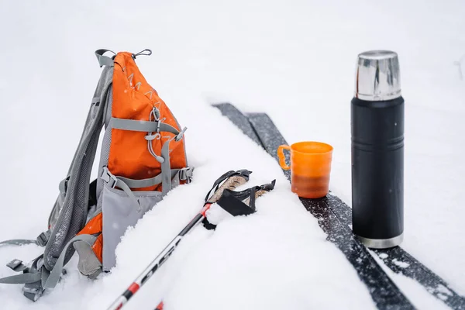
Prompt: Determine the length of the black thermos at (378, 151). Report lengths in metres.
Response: 0.286

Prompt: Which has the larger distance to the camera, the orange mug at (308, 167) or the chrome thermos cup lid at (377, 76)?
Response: orange mug

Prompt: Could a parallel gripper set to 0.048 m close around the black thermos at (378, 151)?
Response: No.

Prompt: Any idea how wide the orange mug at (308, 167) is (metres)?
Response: 0.077

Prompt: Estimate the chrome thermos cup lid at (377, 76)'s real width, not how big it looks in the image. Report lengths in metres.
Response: 0.071

